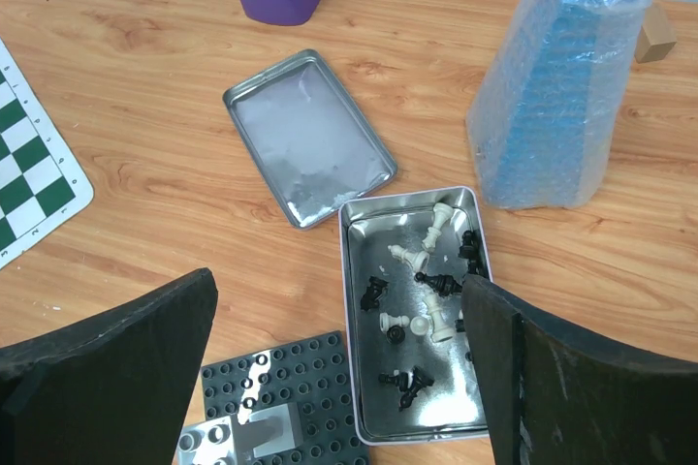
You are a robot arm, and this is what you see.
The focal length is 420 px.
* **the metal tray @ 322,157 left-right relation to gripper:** left
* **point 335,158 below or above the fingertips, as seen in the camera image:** above
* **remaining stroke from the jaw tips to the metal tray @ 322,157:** 24.9 centimeters
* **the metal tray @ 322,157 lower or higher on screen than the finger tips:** higher
